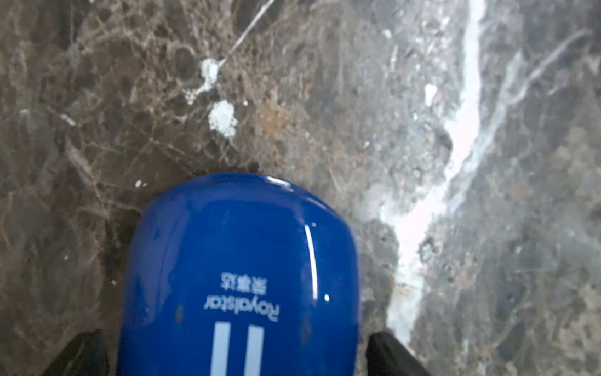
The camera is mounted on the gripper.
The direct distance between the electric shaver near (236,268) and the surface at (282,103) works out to 47 mm.
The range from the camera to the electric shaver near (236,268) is 75 mm.
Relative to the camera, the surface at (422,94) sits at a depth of 107 mm.
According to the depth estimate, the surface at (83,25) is 89 mm from the camera.
